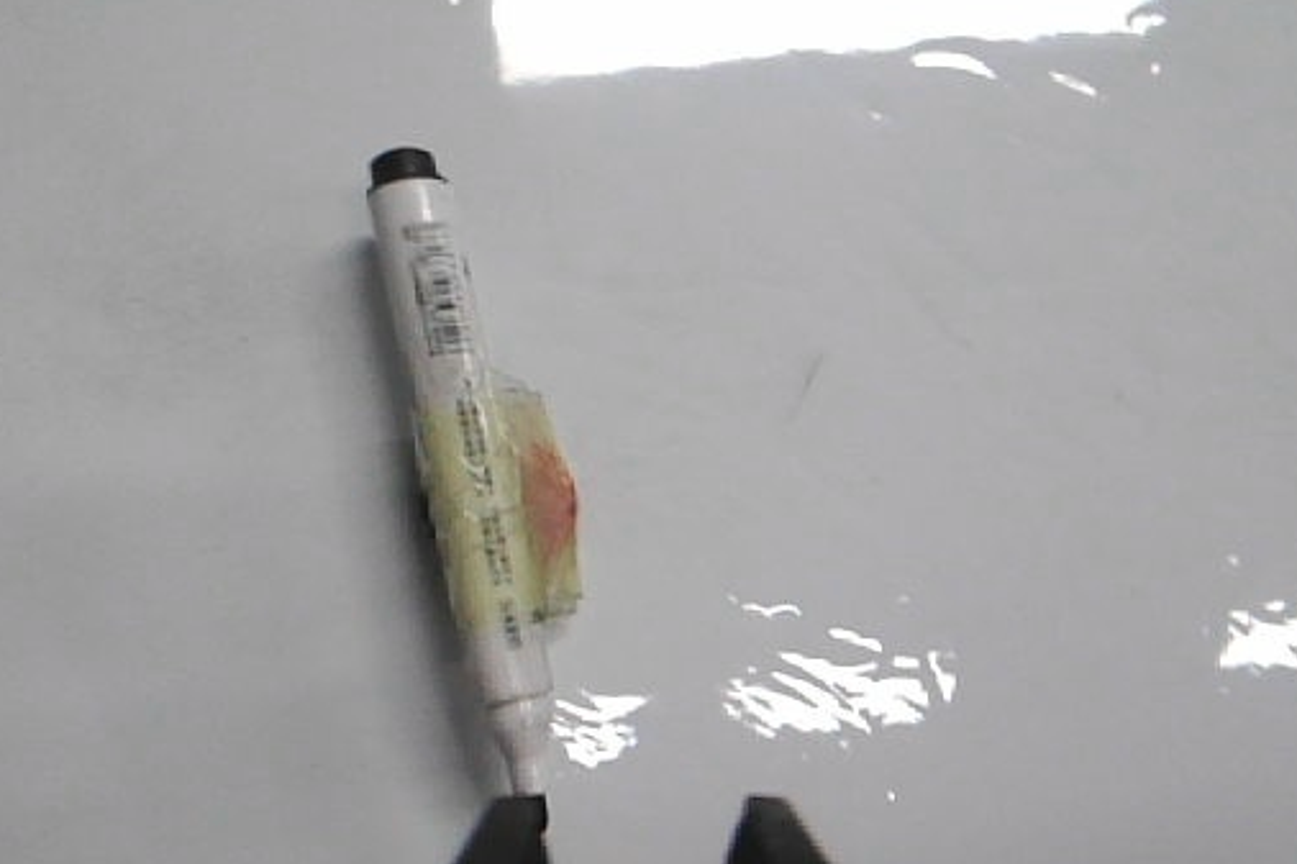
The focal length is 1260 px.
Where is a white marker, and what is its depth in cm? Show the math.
Pixel: (465, 449)
Opposite edges: (425, 480), (520, 457)
Size in the image = √((520 − 425)² + (480 − 457)²) = 98 px
Real size ≈ 1.8 cm
Distance = focal length × real size ÷ size in the image = 1260 × 1.8 ÷ 98 = 23.1 cm
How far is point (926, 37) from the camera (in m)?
0.281
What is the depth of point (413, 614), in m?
0.256
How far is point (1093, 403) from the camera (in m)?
0.282
